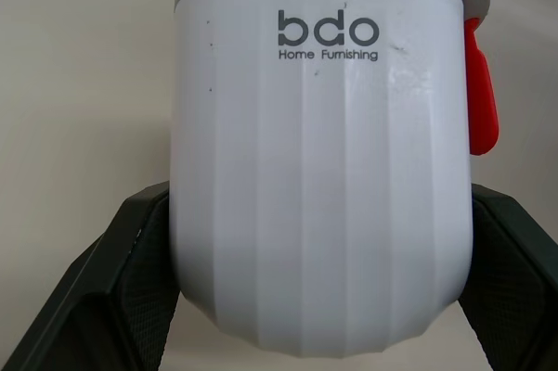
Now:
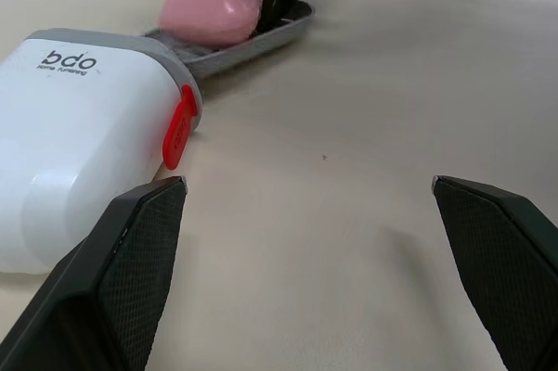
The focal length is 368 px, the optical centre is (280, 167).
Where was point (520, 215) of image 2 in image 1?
on the gripper
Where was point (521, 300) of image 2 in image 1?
on the gripper
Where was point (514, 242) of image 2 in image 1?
on the gripper
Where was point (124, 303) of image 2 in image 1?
on the gripper
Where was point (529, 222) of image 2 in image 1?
on the gripper
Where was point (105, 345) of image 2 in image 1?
on the gripper
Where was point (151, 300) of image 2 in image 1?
on the gripper
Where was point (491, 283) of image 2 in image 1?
on the gripper
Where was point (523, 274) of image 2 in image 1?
on the gripper
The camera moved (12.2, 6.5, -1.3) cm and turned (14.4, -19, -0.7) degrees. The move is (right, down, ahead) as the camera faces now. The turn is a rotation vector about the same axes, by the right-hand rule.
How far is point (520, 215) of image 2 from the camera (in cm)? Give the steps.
Match in image 1: it moves with the camera, so can't triangulate
Estimated depth ≈ 7.0 cm
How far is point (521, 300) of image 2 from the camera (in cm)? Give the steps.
Match in image 1: it moves with the camera, so can't triangulate
Estimated depth ≈ 6.5 cm
